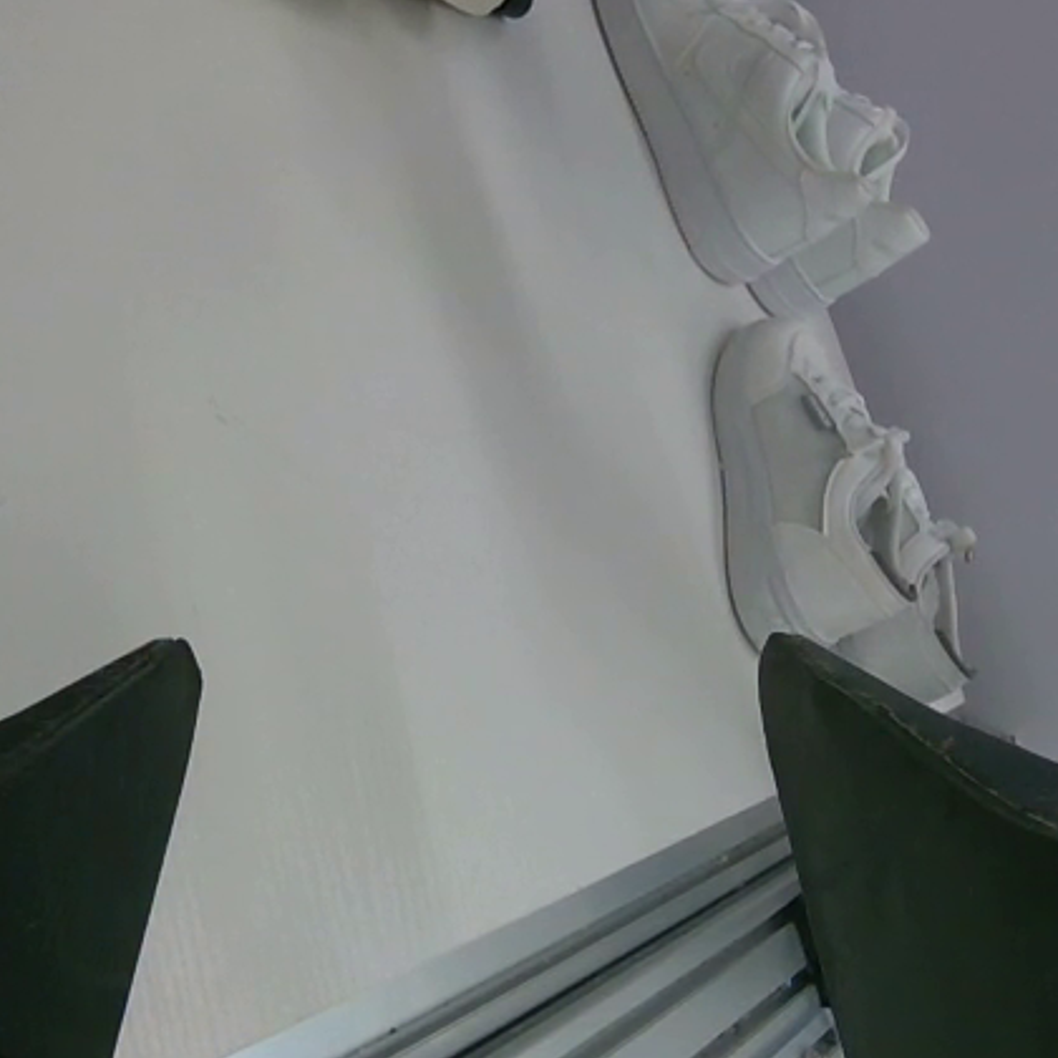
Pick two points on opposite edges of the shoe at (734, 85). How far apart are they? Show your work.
True span ≈ 12.4 cm
Edge pixels: (642, 124), (826, 47)
Span in pixels = √((826 − 642)² + (124 − 47)²) = 199 px
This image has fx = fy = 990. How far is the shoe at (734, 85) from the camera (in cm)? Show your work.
Depth = focal length × true span / span in pixels = 990 × 12.4 / 199 = 61.7 cm
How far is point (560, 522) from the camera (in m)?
0.463
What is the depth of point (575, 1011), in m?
0.374
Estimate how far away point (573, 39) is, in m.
0.643
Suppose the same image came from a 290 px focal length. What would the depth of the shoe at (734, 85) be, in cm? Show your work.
Depth = focal length × true span / span in pixels = 290 × 12.4 / 199 = 18.1 cm
